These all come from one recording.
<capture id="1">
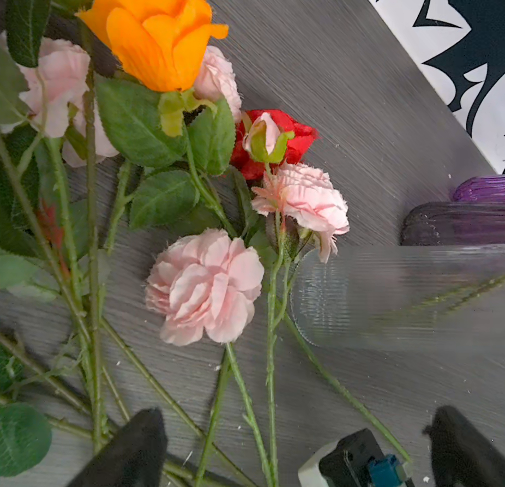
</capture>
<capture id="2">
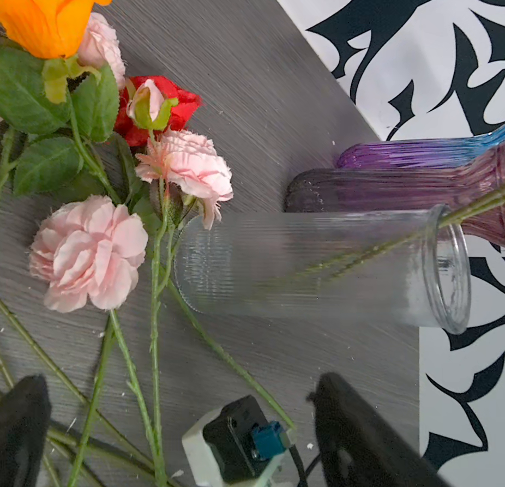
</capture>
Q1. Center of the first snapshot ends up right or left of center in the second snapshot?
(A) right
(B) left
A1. (B) left

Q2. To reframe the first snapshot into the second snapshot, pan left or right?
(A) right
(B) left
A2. (A) right

